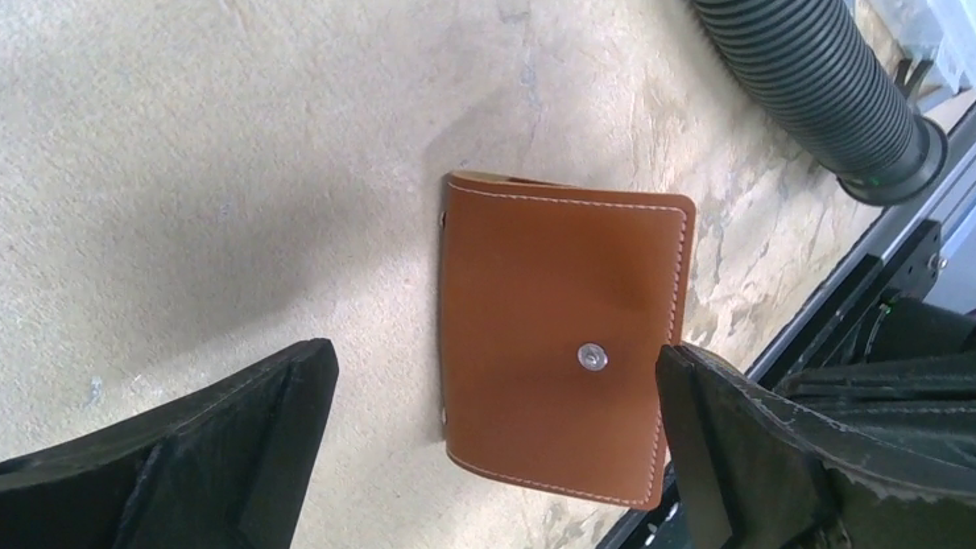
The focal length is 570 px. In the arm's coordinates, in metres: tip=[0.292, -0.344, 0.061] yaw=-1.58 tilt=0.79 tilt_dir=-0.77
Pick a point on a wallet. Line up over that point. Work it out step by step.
Wallet: at (563, 256)
Spot straight below the gripper: (412, 297)
Offset right in the picture ≈ 0.031 m
Offset up in the picture ≈ 0.018 m
Picture right, in the arm's axes = (cos(yaw), sin(yaw)) = (cos(-1.58), sin(-1.58)) = (-0.009, -1.000)
Picture up, in the arm's axes = (-sin(yaw), cos(yaw)) = (1.000, -0.009)
Move = offset right × picture right + offset up × picture up = 0.031 × (-0.009, -1.000) + 0.018 × (1.000, -0.009) = (0.018, -0.031) m
New position = tip + move = (0.292, -0.344) + (0.018, -0.031) = (0.310, -0.375) m
Distance to move = √(0.018² + (-0.031)²) = 0.036 m
Already lined up (within 0.02 m)? 0.036 ≥ 0.02, so no
